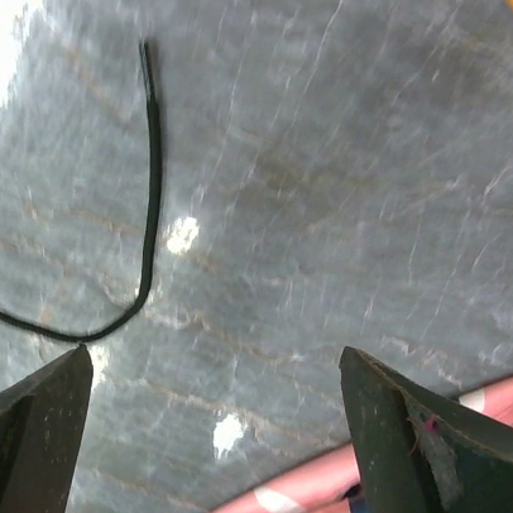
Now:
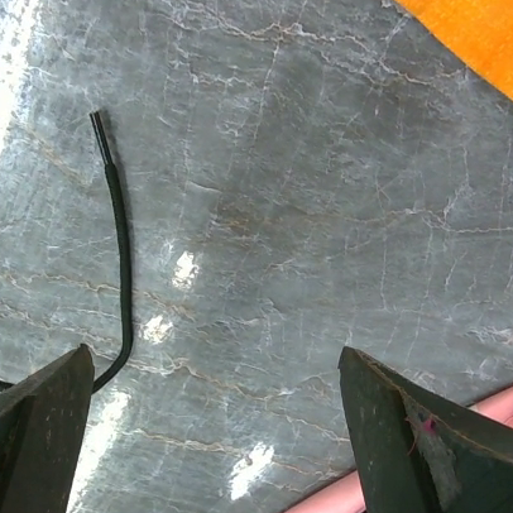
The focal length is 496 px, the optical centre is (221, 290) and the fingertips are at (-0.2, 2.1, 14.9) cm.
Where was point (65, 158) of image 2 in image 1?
[104, 87]
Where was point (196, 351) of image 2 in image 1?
[213, 307]
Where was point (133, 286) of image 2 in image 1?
[158, 232]
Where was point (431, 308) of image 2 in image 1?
[455, 288]
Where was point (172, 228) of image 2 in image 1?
[207, 174]
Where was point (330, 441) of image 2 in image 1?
[333, 411]
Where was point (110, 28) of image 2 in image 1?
out of view
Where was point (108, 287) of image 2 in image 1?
[132, 229]
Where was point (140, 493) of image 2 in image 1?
[136, 445]
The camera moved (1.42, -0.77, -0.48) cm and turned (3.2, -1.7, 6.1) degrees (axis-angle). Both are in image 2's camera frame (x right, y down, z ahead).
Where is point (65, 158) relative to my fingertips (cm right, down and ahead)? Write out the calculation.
Same point in image 1: (104, 87)
Lens distortion: small
With the camera's turn undone = (104, 87) rotated by (-3.2, 1.7, -6.1) degrees = (103, 132)
Shift in x = 103 - 65 = 38 px
Pixels from centre = 103 - 221 = -118 px
Depth = (focal length · move right - pixels from centre · move ahead) / shift = (496 · 1.42 - (-118) · (-0.48)) / 38 = (704.32 - 56.64) / 38 = 647.68 / 38 = 17.0 cm
Right of the camera = (x - centre x) · depth / focal length = (65 - 221) · 17.0 / 496 = -5.3 cm
Down from the camera = (y - centre y) · depth / focal length = (158 - 290) · 17.0 / 496 = -4.5 cm
From the fingertips = (right, down, depth) - fingertips = (-5.3, -4.5, 17.0) - (-0.2, 2.1, 14.9) = (-5.1, -6.6, 2.1) cm
Would the fingertips close on that exact spot? no
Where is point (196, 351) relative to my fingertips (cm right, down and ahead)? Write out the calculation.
Same point in image 1: (213, 307)
Lens distortion: small
With the camera's turn undone = (213, 307) rotated by (-3.2, 1.7, -6.1) degrees = (231, 335)
Shift in x = 231 - 196 = 35 px
Pixels from centre = 231 - 221 = 10 px
Depth = (focal length · move right - pixels from centre · move ahead) / shift = (496 · 1.42 - 10 · (-0.48)) / 35 = (704.32 - (-4.8)) / 35 = 709.12 / 35 = 20.3 cm
Right of the camera = (x - centre x) · depth / focal length = (196 - 221) · 20.3 / 496 = -1.0 cm
Down from the camera = (y - centre y) · depth / focal length = (351 - 290) · 20.3 / 496 = 2.5 cm
From the fingertips = (right, down, depth) - fingertips = (-1.0, 2.5, 20.3) - (-0.2, 2.1, 14.9) = (-0.8, 0.4, 5.4) cm
Would the fingertips close on that exact spot? no
